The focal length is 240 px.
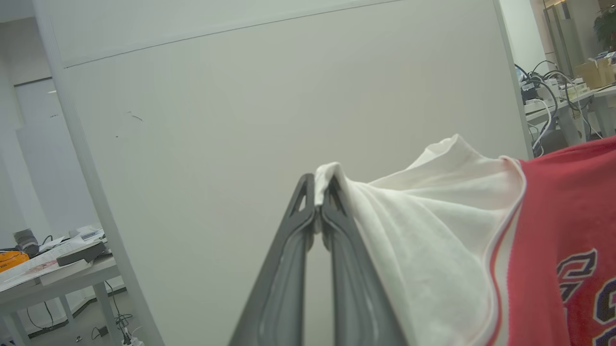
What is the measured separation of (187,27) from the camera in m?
0.554

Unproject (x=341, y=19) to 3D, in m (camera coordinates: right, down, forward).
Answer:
(0.088, -0.375, 0.601)

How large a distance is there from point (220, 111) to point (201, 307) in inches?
19.08

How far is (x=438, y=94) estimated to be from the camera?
2.119ft

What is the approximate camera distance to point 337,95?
610 millimetres

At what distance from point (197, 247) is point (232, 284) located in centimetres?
12.6

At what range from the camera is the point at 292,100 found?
1.961ft

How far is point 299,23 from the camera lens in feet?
1.946

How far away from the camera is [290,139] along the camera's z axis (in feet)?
1.970

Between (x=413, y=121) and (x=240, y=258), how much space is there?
584 millimetres

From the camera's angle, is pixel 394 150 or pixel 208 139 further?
pixel 394 150

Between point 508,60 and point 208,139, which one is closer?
point 208,139

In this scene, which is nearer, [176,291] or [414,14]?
[176,291]

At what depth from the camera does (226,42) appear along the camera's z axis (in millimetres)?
575

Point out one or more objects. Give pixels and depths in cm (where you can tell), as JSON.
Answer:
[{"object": "pale partition wall", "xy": [288, 96], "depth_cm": 59.6}, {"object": "cluttered desk", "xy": [53, 278]}]

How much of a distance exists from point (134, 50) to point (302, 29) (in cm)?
40.7

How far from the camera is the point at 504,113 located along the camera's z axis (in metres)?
0.684

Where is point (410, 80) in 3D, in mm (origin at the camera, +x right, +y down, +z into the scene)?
(281, -228, 632)
